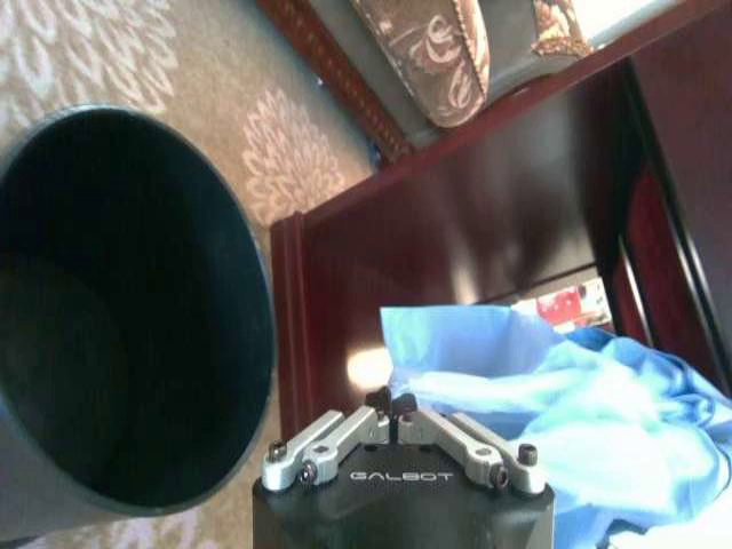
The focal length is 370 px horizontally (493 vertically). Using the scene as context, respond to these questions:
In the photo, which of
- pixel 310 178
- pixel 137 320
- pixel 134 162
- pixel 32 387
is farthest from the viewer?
pixel 310 178

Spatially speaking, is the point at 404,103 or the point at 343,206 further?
the point at 404,103

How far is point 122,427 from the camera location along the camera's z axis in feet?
1.449

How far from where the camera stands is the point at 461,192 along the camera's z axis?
73.3 centimetres

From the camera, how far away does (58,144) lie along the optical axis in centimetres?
25.4

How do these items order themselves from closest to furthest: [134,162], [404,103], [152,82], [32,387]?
[134,162]
[32,387]
[152,82]
[404,103]

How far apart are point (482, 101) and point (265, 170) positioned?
0.649 m

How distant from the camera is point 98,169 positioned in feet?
1.027

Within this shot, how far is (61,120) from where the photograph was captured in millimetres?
229

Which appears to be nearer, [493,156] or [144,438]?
[144,438]

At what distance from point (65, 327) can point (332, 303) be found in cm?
45.3

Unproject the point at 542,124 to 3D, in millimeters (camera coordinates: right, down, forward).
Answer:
(283, -188, 608)

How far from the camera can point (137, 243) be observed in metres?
0.398

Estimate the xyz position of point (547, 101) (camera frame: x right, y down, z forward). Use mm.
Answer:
(274, -204, 573)

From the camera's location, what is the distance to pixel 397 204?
0.724m

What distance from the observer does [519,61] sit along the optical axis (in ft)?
3.649

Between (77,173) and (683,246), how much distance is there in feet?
2.232

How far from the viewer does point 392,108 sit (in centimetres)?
113.1

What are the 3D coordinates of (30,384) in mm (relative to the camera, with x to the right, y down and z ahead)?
(-343, 82, 374)

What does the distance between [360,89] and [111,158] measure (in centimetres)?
81.0

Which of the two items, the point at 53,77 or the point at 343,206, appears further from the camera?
the point at 343,206

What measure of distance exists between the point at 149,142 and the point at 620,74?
63.0 centimetres

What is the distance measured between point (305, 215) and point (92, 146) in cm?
49.3
